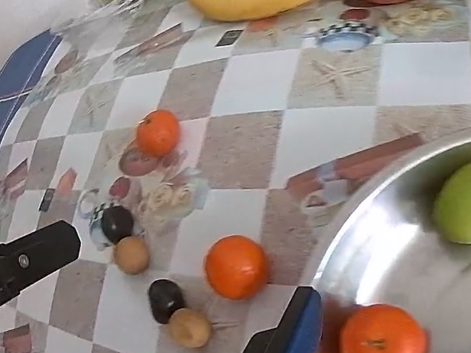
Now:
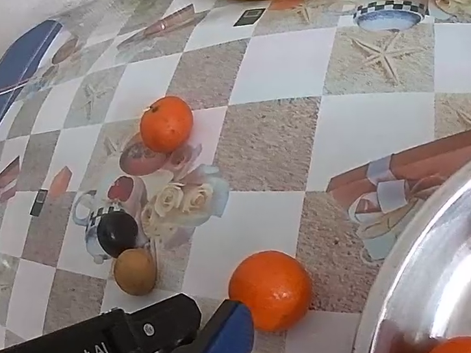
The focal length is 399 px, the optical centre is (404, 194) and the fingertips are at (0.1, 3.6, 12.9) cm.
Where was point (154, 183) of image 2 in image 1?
[148, 182]
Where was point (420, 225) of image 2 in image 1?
[346, 213]
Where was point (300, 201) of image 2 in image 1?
[264, 197]
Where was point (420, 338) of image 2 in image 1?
[346, 305]
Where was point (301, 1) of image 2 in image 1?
[273, 24]
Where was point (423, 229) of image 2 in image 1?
[348, 216]
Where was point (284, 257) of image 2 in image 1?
[247, 240]
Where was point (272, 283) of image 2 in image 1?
[235, 259]
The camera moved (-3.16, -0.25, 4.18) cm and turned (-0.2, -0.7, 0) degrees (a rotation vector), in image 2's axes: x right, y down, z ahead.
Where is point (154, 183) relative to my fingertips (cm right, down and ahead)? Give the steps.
In image 1: (148, 182)
Lens distortion: too large to triangulate
Depth by eye ~ 21.7 cm
Right of the camera ~ -15.8 cm
Down from the camera ~ -0.7 cm
From the fingertips = (right, down, depth) - fingertips = (-15.8, -0.7, 21.7) - (0.1, 3.6, 12.9) = (-15.9, -4.3, 8.8) cm
Between the fingers? no
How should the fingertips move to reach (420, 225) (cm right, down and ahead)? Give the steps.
In image 1: (346, 213)
Lens distortion: small
Corrected for the turn = (346, 213) rotated by (0.2, 0.7, 0) degrees = (351, 212)
Parallax in x = 351 - 420 = -69 px
Pixels from centre = 351 - 404 = -53 px
Depth = (focal length * move right - pixels from centre * move ahead) / parallax = (399 * (-3.16) - (-53) * 4.18) / (-69) = (-1260.84 - (-221.54)) / (-69) = -1039.3 / (-69) = 15.1 cm
Right of the camera = (x - centre x) * depth / focal length = (420 - 404) * 15.1 / 399 = 0.6 cm
Down from the camera = (y - centre y) * depth / focal length = (225 - 194) * 15.1 / 399 = 1.2 cm
From the fingertips = (right, down, depth) - fingertips = (0.6, 1.2, 15.1) - (0.1, 3.6, 12.9) = (0.5, -2.4, 2.2) cm
Between the fingers? no
